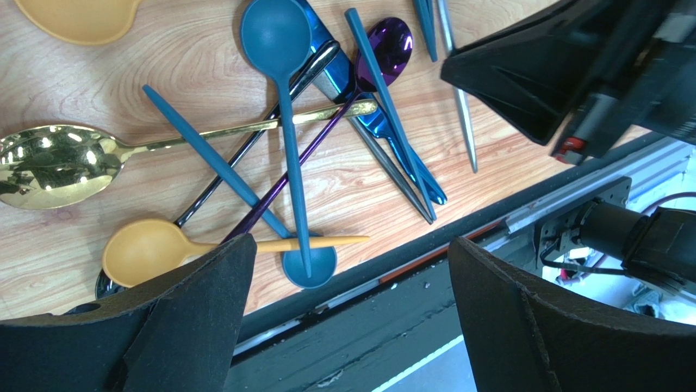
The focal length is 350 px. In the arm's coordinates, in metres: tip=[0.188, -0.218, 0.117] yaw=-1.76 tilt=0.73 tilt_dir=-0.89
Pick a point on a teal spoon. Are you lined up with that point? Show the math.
Teal spoon: pixel (278, 32)
Spot straight below the gripper: (277, 184)
Gap right in the image ≈ 0.004 m
Gap up in the image ≈ 0.089 m
Image right, in the arm's axes = (cos(yaw), sin(yaw)) = (cos(-1.76), sin(-1.76)) = (-0.188, -0.982)
Image up, in the arm's axes = (-sin(yaw), cos(yaw)) = (0.982, -0.188)
Move = gap right · image right + gap up · image up = 0.004 · (-0.188, -0.982) + 0.089 · (0.982, -0.188) = (0.087, -0.021) m
New position = tip + move = (0.188, -0.218) + (0.087, -0.021) = (0.275, -0.239) m
Distance to move = √(0.087² + (-0.021)²) = 0.089 m
Lined up (within 0.02 m)? 0.089 ≥ 0.02, so no
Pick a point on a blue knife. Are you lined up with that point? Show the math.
Blue knife: pixel (377, 124)
Spot straight below the gripper: (277, 184)
Gap right in the image ≈ 0.079 m
Gap up in the image ≈ 0.033 m
Image right, in the arm's axes = (cos(yaw), sin(yaw)) = (cos(-1.76), sin(-1.76)) = (-0.188, -0.982)
Image up, in the arm's axes = (-sin(yaw), cos(yaw)) = (0.982, -0.188)
Move = gap right · image right + gap up · image up = 0.079 · (-0.188, -0.982) + 0.033 · (0.982, -0.188) = (0.018, -0.084) m
New position = tip + move = (0.188, -0.218) + (0.018, -0.084) = (0.206, -0.302) m
Distance to move = √(0.018² + (-0.084)²) = 0.086 m
Lined up (within 0.02 m)? 0.086 ≥ 0.02, so no
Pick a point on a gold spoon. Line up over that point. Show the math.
Gold spoon: pixel (49, 163)
Spot straight below the gripper: (277, 184)
Gap right in the image ≈ -0.109 m
Gap up in the image ≈ 0.029 m
Image right, in the arm's axes = (cos(yaw), sin(yaw)) = (cos(-1.76), sin(-1.76)) = (-0.188, -0.982)
Image up, in the arm's axes = (-sin(yaw), cos(yaw)) = (0.982, -0.188)
Move = gap right · image right + gap up · image up = -0.109 · (-0.188, -0.982) + 0.029 · (0.982, -0.188) = (0.049, 0.102) m
New position = tip + move = (0.188, -0.218) + (0.049, 0.102) = (0.237, -0.116) m
Distance to move = √(0.049² + 0.102²) = 0.113 m
Lined up already (within 0.02 m)? 0.113 ≥ 0.02, so no
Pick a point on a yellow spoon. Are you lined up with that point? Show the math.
Yellow spoon: pixel (147, 245)
Spot straight below the gripper: (277, 184)
Gap right in the image ≈ -0.079 m
Gap up in the image ≈ -0.026 m
Image right, in the arm's axes = (cos(yaw), sin(yaw)) = (cos(-1.76), sin(-1.76)) = (-0.188, -0.982)
Image up, in the arm's axes = (-sin(yaw), cos(yaw)) = (0.982, -0.188)
Move = gap right · image right + gap up · image up = -0.079 · (-0.188, -0.982) + (-0.026) · (0.982, -0.188) = (-0.011, 0.082) m
New position = tip + move = (0.188, -0.218) + (-0.011, 0.082) = (0.177, -0.136) m
Distance to move = √((-0.011)² + 0.082²) = 0.083 m
Lined up (within 0.02 m)? 0.083 ≥ 0.02, so no
